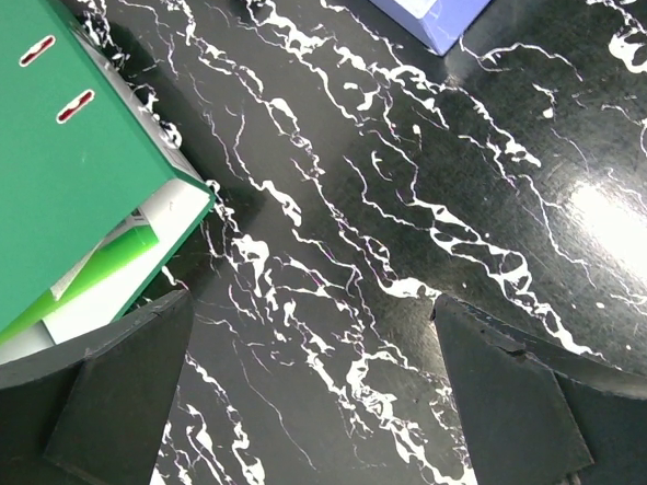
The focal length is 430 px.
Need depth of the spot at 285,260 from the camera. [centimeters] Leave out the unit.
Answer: 37.3
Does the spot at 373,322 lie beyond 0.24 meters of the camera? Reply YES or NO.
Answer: YES
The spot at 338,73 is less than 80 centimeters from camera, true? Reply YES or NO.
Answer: YES
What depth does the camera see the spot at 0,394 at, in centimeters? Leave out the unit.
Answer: 6.0
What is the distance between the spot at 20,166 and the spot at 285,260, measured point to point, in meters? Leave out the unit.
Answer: 0.245
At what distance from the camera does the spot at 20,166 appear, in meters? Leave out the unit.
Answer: 0.365
